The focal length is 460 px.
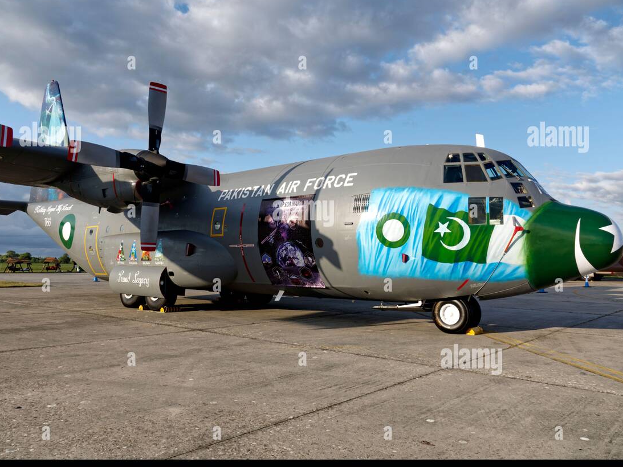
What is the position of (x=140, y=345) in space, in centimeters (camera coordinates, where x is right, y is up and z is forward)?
(-335, -219, 897)

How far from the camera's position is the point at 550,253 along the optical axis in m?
9.51

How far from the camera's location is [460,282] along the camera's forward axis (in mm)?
10034

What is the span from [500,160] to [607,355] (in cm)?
451

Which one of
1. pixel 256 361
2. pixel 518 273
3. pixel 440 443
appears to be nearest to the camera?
pixel 440 443

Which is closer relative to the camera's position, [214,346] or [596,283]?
[214,346]

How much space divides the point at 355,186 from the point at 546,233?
171 inches

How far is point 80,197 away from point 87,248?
318 centimetres

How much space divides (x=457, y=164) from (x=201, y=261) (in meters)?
7.65

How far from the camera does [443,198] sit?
10250 millimetres

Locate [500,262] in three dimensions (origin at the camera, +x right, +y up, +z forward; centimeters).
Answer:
(394, -60, 971)

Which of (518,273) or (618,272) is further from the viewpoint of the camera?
(618,272)

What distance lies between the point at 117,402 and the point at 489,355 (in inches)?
241

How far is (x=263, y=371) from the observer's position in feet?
22.9

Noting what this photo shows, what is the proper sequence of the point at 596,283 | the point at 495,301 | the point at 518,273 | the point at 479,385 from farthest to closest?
1. the point at 596,283
2. the point at 495,301
3. the point at 518,273
4. the point at 479,385

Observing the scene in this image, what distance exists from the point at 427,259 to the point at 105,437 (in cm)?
754

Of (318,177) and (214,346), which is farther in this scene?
(318,177)

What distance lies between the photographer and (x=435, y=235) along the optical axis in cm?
1013

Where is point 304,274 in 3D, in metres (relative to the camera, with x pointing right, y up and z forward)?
(-0.20, -1.08, 12.20)

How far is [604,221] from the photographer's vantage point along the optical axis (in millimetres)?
9519

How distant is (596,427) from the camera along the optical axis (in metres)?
4.72

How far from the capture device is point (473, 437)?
4.38 metres

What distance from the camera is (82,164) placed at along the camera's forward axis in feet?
46.3
